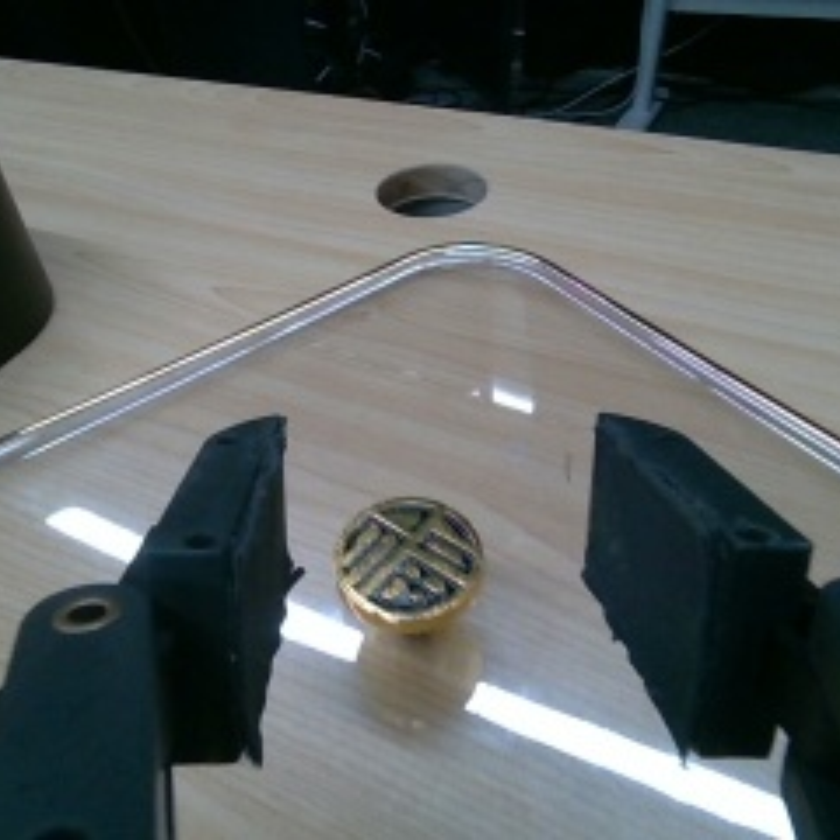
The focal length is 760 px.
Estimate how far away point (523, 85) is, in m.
2.014
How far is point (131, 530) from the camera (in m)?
0.215
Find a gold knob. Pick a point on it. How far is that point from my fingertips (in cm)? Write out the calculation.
Where the fingertips would meet: pixel (433, 464), depth: about 11.2 cm
Gold knob: pixel (411, 565), depth: about 16.4 cm
Ahead = object depth - fingertip depth = 16.4 - 11.2 = 5.2 cm
Right of the fingertips: about -0.1 cm
Down from the fingertips: about 2.5 cm
Straight-line distance = sqrt(ahead^2 + right^2 + down^2) = sqrt(5.2^2 + (-0.1)^2 + 2.5^2) = 5.8 cm
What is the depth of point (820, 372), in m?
0.238
